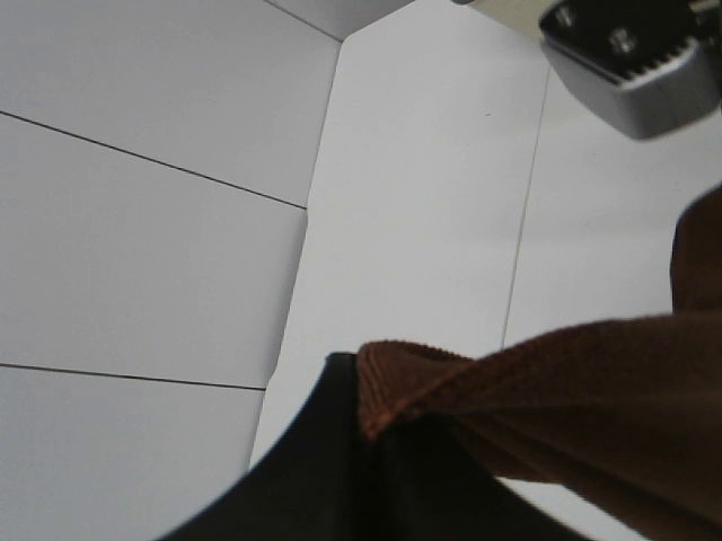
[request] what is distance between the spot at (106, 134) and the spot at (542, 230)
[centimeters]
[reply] Close to 70.7 cm.
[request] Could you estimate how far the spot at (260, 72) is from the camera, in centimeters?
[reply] I'd say 108.8 cm.
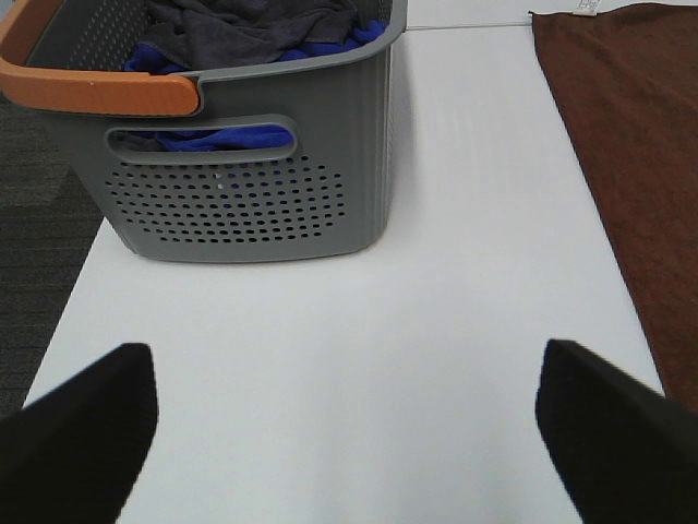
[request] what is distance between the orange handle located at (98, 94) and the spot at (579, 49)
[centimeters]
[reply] Close to 52.8 cm.
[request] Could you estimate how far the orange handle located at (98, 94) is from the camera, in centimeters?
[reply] I'd say 31.0 cm.
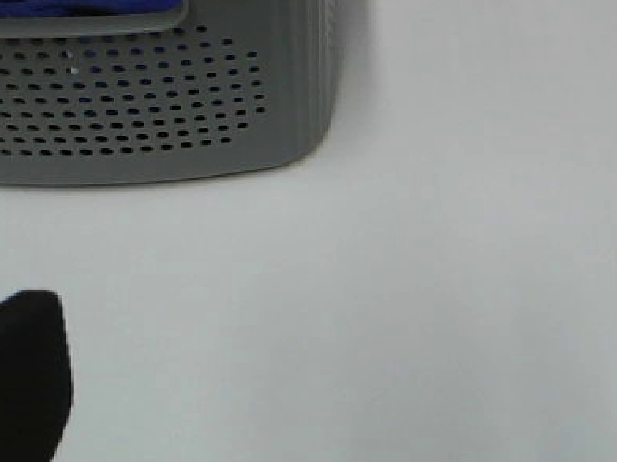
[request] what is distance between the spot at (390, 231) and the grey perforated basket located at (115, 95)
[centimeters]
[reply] Close to 15.8 cm.
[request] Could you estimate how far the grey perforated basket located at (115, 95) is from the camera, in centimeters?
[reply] I'd say 38.2 cm.
